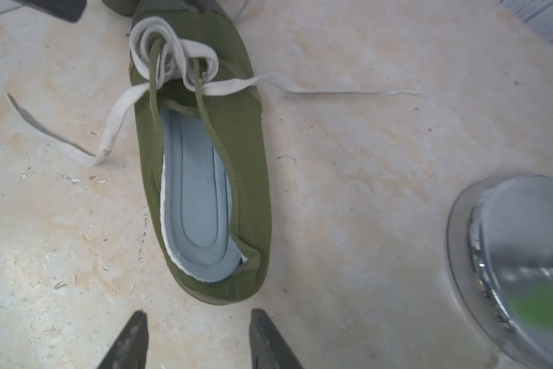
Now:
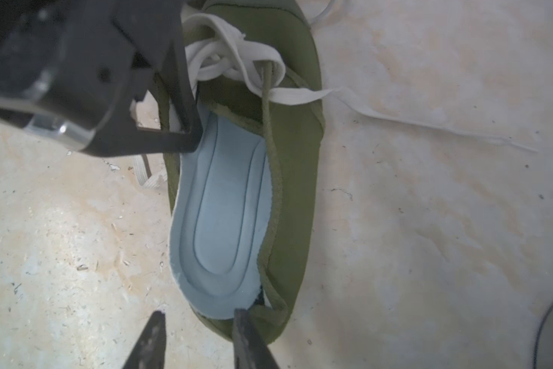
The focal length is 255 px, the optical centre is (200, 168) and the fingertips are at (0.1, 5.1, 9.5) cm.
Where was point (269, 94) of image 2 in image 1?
[202, 90]
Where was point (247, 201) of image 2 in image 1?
[217, 181]
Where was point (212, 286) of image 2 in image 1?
[206, 258]
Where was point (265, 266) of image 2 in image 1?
[236, 233]
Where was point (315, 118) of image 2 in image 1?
[254, 98]
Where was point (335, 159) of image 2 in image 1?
[276, 131]
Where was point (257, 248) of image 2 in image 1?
[229, 219]
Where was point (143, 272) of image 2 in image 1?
[124, 273]
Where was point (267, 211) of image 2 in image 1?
[229, 187]
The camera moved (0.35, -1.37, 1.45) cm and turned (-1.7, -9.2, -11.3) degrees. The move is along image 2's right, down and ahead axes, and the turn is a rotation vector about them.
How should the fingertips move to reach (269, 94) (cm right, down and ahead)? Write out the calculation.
Same point in image 1: (202, 90)
Lens distortion: small, but non-square pixels can throw off triangulation
Estimated depth ≈ 14.9 cm
Right of the camera ≈ 4.0 cm
Down from the camera ≈ -4.0 cm
Offset = (right, down, depth) − fingertips = (4.0, -4.0, 14.9) − (0.1, 5.1, 9.5) = (3.9, -9.1, 5.4) cm
Would the fingertips close on that exact spot? no
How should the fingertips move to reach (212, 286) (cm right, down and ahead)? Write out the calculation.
Same point in image 1: (206, 258)
Lens distortion: small
Corrected for the turn = (206, 258) rotated by (1.7, 9.2, 11.3) degrees = (230, 254)
Disparity in y = 254 − 286 = -32 px
Pixels from centre = 254 − 168 = 86 px
Depth = (focal length × move down − pixels from centre × move ahead) ÷ disparity = (255 × (-1.37) − 86 × 1.45) ÷ (-32) = (-349.35 − 124.7) ÷ (-32) = -474.05 ÷ (-32) = 14.8 cm
Right of the camera ≈ 0.7 cm
Down from the camera ≈ 6.4 cm
Offset = (right, down, depth) − fingertips = (0.7, 6.4, 14.8) − (0.1, 5.1, 9.5) = (0.6, 1.3, 5.3) cm
Would the fingertips close on that exact spot? no
